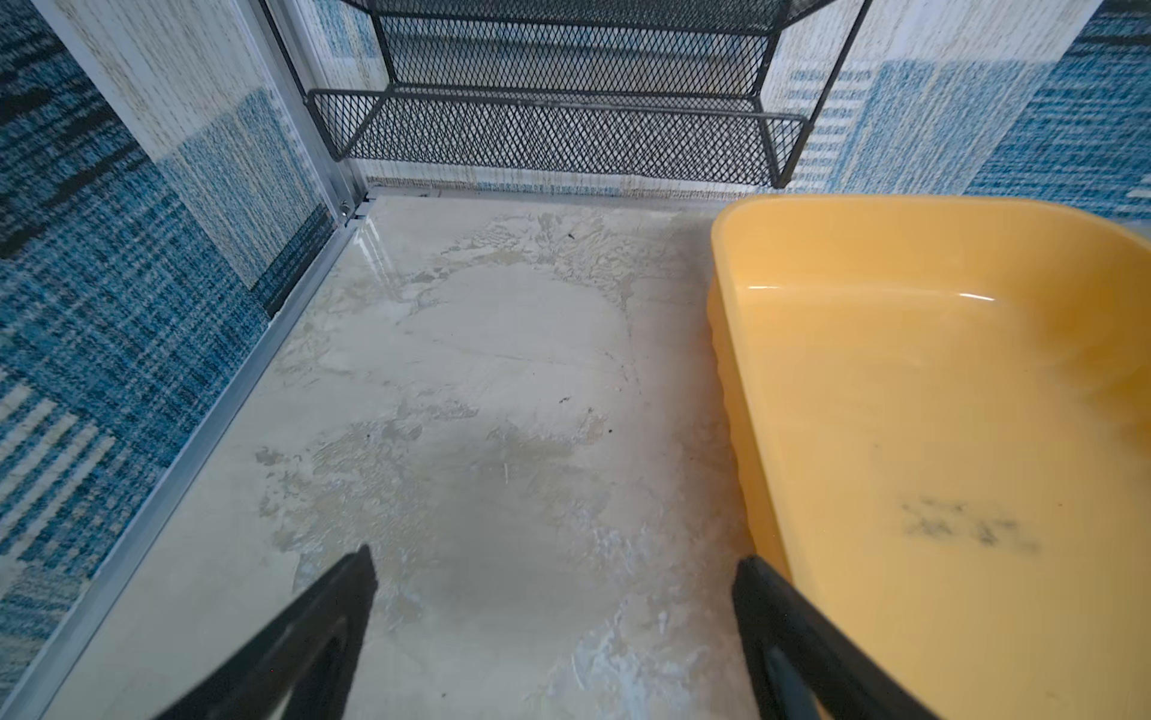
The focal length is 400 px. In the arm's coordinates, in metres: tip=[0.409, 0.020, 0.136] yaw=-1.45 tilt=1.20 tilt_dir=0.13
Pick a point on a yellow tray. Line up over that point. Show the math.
Yellow tray: pixel (933, 333)
Spot straight below the gripper: (566, 654)
Offset right in the picture ≈ 0.259 m
Offset up in the picture ≈ 0.169 m
Picture right, in the arm's axes = (cos(yaw), sin(yaw)) = (cos(-1.45), sin(-1.45)) = (0.121, -0.993)
Picture up, in the arm's axes = (-sin(yaw), cos(yaw)) = (0.993, 0.121)
Move = offset right × picture right + offset up × picture up = 0.259 × (0.121, -0.993) + 0.169 × (0.993, 0.121) = (0.199, -0.237) m
New position = tip + move = (0.409, 0.020) + (0.199, -0.237) = (0.608, -0.217) m
Distance to move = √(0.199² + (-0.237)²) = 0.309 m
Already lined up (within 0.02 m)? 0.309 ≥ 0.02, so no
